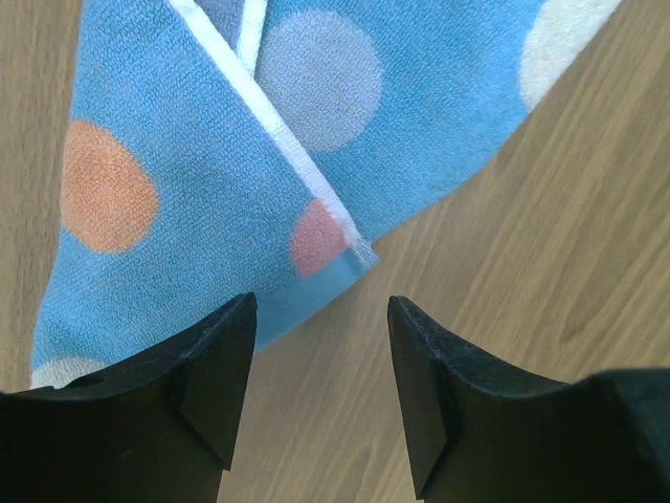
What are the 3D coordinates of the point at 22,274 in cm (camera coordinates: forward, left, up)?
(16.6, 12.9, -0.7)

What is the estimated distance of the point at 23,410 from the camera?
0.144 ft

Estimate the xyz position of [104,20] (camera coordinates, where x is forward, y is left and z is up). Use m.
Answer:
(0.133, 0.077, 0.078)

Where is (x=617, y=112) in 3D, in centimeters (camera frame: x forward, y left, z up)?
(15.8, -10.9, 5.6)

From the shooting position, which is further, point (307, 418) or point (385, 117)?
point (307, 418)

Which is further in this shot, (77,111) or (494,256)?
(494,256)

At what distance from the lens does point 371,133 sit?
0.503ft

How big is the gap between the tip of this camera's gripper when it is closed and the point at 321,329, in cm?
3.8

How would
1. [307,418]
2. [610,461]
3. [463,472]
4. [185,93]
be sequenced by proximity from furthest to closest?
[307,418] → [185,93] → [463,472] → [610,461]

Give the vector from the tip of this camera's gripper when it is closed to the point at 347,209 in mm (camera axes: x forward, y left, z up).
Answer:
(14, -9, 35)

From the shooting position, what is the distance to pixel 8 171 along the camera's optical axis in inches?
5.96

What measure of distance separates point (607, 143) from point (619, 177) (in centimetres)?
1.6

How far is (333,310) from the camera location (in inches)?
7.11

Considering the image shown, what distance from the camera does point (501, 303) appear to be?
0.185 metres

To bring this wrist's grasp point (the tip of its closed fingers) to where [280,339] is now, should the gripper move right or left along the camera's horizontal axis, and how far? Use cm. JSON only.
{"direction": "left", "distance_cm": 2.0}

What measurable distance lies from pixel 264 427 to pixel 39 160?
15.0 cm

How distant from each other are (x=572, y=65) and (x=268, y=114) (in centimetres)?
11.4

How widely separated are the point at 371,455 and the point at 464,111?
0.171 meters

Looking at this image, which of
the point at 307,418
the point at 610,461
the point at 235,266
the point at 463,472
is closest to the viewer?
the point at 610,461

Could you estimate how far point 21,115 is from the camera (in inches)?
5.71

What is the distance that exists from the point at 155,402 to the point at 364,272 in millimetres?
112

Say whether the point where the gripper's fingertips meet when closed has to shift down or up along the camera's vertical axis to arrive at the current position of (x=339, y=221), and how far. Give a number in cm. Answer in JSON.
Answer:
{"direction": "up", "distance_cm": 3.0}

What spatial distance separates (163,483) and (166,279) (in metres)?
0.099

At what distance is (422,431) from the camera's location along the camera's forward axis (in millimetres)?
97

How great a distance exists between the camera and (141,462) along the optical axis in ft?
0.220

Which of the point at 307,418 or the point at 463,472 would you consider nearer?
the point at 463,472

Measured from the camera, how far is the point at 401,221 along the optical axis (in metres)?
0.168
